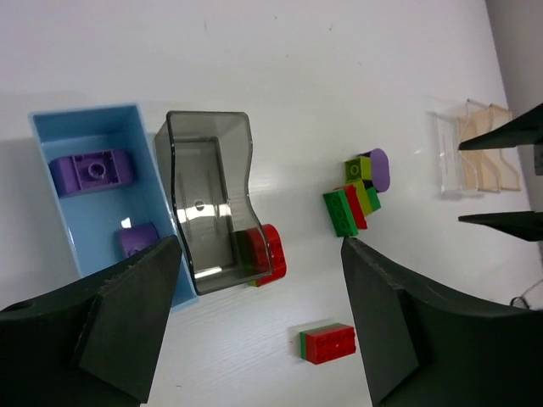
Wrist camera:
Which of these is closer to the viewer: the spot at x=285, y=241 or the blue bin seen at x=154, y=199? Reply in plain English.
The blue bin seen at x=154, y=199 is the nearer one.
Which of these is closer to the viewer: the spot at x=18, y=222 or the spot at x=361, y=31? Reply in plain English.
The spot at x=18, y=222 is the nearer one.
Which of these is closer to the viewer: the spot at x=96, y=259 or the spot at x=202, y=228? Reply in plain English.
The spot at x=96, y=259 is the nearer one.
